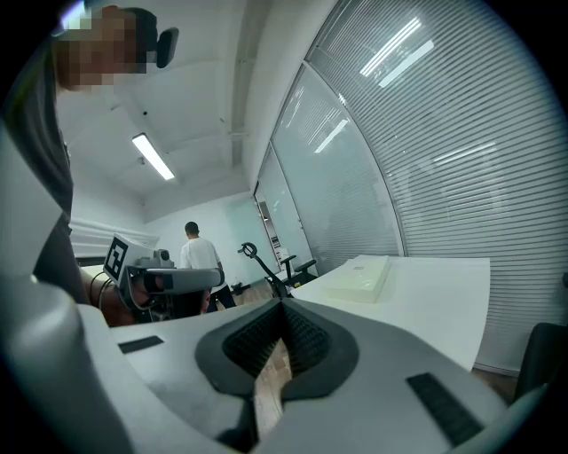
Quick one: depth of pixel (312, 224), in m? Digits only. -> 1.41
For this image, determine the depth of pixel (228, 128). In m, please. Digits only. -> 2.18
Quick one: depth of pixel (183, 236), in m? Digits only. -> 2.88
